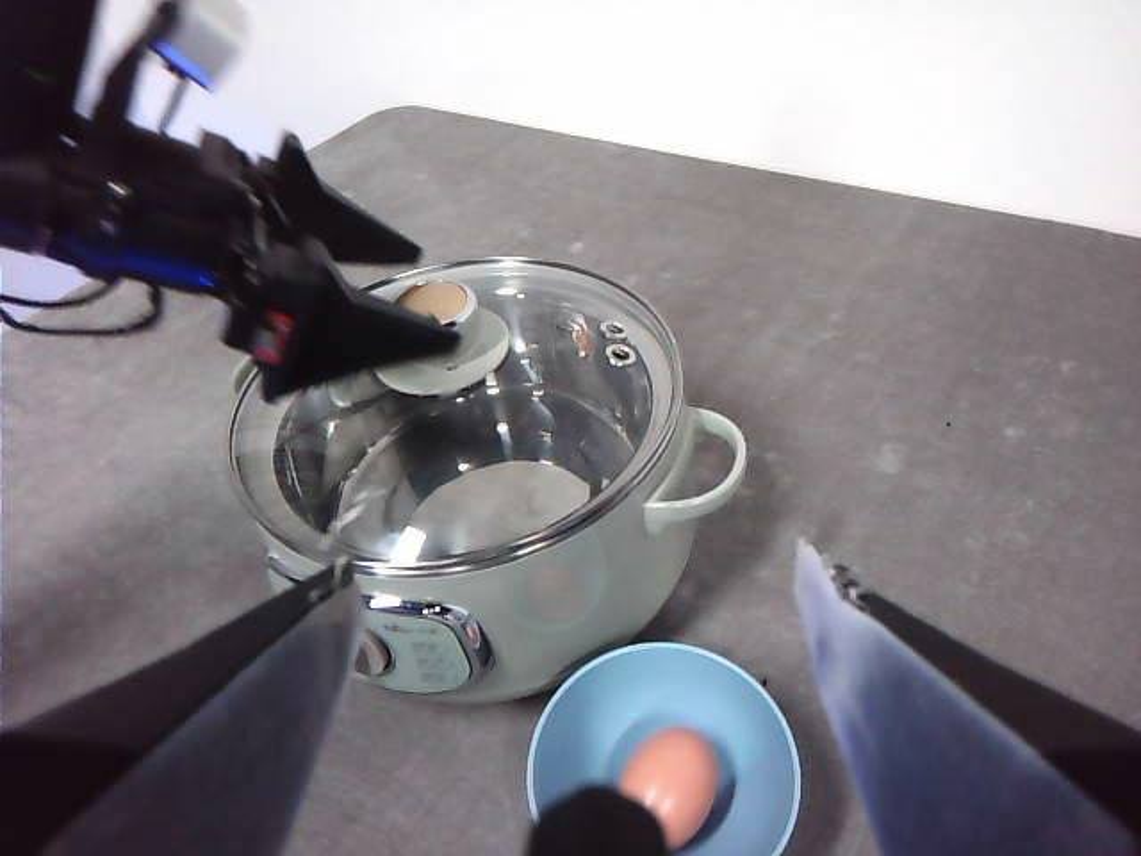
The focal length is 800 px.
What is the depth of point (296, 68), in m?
1.151
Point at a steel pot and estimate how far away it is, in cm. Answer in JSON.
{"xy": [496, 485], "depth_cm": 54.3}
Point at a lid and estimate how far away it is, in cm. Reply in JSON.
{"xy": [405, 468], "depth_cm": 52.7}
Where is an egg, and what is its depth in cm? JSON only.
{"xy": [671, 774], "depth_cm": 36.9}
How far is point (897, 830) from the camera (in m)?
0.103
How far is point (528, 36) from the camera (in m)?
0.904
